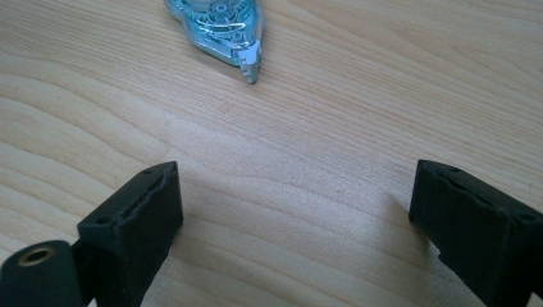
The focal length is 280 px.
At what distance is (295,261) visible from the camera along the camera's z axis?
0.098 metres

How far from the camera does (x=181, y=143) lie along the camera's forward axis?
0.119 metres

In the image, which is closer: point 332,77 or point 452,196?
point 452,196

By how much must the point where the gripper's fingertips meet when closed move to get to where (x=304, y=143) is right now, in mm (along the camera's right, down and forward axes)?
(5, -11, 8)

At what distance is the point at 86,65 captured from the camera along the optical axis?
0.462 ft

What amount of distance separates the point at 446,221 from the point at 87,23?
0.195 meters

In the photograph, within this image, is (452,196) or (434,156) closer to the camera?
(452,196)

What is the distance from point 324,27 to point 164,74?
0.296 ft

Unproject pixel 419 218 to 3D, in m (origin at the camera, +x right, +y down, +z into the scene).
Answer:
(0.048, 0.021, 0.090)

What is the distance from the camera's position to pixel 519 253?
57 mm

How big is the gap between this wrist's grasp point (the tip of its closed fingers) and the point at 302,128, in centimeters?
2.1

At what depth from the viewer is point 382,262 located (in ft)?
0.321

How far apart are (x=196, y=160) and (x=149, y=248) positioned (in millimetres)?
53

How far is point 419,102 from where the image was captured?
0.430 feet

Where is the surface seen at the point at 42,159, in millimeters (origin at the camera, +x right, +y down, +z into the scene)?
(-96, 3, 116)

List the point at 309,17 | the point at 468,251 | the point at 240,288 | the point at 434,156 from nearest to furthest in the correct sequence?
the point at 468,251 → the point at 240,288 → the point at 434,156 → the point at 309,17

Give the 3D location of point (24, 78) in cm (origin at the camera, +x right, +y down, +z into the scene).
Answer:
(-12.2, -3.7, 13.7)

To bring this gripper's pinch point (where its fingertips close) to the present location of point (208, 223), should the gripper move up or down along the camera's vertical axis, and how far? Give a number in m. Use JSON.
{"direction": "down", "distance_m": 0.020}

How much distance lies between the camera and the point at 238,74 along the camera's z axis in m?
0.138

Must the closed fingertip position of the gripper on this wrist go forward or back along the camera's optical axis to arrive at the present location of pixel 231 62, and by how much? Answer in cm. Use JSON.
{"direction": "forward", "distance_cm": 2.4}

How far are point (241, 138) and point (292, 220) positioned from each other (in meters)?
0.041

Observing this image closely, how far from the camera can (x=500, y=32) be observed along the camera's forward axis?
0.507ft

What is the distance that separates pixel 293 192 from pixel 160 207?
0.053 metres

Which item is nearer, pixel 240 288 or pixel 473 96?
pixel 240 288

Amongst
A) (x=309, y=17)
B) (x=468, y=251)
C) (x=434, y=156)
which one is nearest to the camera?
(x=468, y=251)

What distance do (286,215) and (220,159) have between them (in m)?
0.036

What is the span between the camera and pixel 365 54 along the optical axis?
0.477 ft
